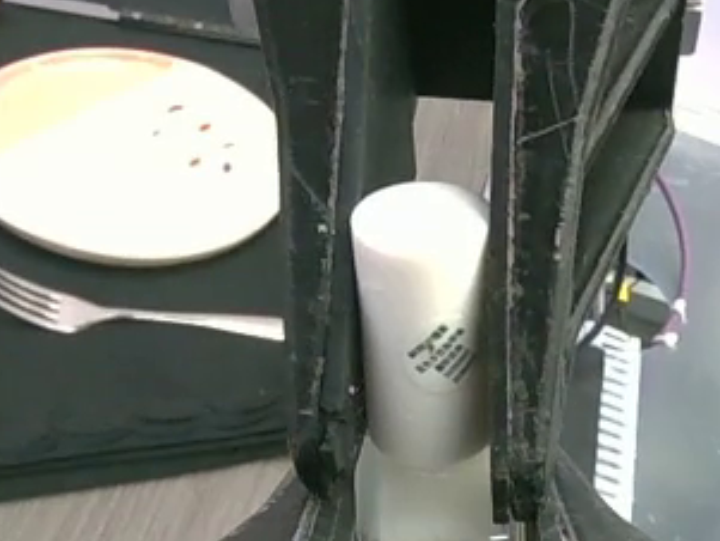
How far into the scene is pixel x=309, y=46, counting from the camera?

Looks like 104 millimetres.

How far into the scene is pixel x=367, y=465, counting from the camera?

Looks like 116 millimetres.

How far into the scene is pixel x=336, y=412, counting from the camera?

Looks like 107 millimetres.

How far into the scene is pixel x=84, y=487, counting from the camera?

Looks like 454 millimetres.

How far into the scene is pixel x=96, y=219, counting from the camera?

Looks like 570 millimetres.

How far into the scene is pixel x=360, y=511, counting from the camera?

Looks like 117 millimetres.

